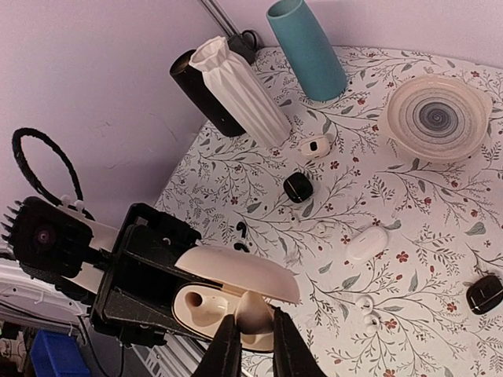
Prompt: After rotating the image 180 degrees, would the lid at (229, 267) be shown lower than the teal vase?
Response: No.

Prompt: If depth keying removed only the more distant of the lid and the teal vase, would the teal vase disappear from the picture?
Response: Yes.

